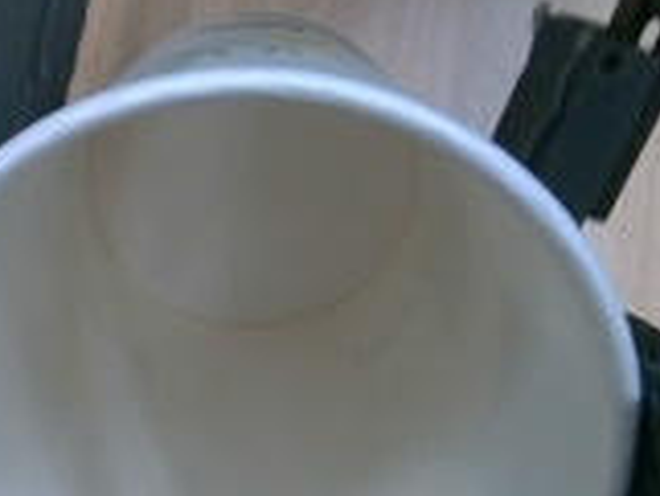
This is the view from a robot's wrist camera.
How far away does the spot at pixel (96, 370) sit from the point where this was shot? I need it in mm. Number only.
123
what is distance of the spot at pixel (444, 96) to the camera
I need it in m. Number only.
0.237
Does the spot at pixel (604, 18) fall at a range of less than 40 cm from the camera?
yes
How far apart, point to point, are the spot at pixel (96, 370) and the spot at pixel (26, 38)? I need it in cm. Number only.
5.0
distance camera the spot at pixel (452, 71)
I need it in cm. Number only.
23.9
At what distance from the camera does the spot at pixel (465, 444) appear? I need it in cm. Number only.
10.5
